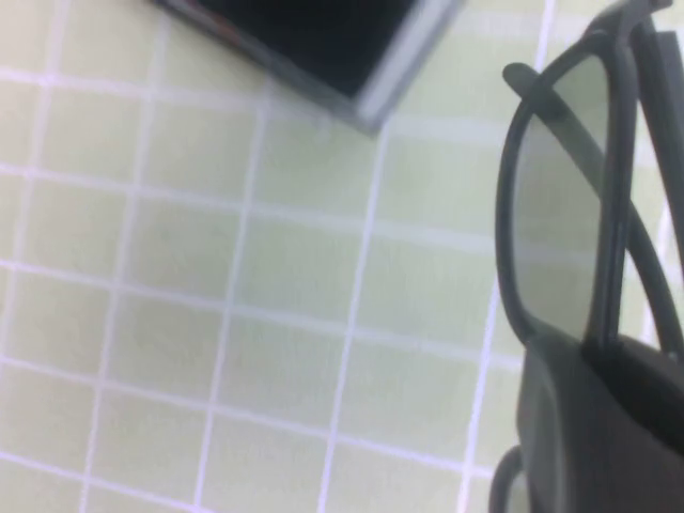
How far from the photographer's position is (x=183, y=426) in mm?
259

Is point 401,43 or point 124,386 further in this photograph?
point 124,386

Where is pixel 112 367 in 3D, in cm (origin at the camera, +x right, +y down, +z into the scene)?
(-9.3, 4.0, 26.8)

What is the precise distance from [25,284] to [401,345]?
0.165 metres

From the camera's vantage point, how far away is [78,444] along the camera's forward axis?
0.271 meters

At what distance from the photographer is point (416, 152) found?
0.242 meters

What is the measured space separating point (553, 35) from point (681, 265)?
0.092 metres

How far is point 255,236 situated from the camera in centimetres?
25.5

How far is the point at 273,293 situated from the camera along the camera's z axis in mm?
252

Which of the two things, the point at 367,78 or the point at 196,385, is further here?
the point at 196,385

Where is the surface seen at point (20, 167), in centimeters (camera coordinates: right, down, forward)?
(-13.9, -4.5, 28.5)

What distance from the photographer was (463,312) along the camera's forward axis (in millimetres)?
234

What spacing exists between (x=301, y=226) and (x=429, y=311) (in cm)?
5.9

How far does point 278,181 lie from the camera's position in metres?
0.254

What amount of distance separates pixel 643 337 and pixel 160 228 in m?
0.185

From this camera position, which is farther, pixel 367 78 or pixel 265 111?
pixel 265 111

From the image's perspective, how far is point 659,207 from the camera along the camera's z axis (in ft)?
0.727

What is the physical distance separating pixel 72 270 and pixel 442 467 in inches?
6.72

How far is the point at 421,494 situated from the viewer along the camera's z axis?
234 millimetres

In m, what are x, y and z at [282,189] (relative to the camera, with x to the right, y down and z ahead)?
(-0.022, -0.032, 0.253)

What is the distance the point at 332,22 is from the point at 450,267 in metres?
0.093
